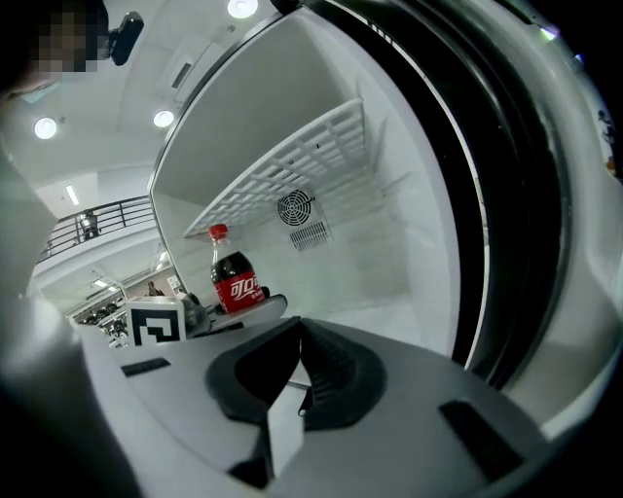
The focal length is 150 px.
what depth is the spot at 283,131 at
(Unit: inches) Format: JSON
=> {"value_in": 9}
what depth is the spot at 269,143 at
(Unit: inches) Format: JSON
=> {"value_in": 9}
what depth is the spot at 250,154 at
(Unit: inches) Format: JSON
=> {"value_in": 10}
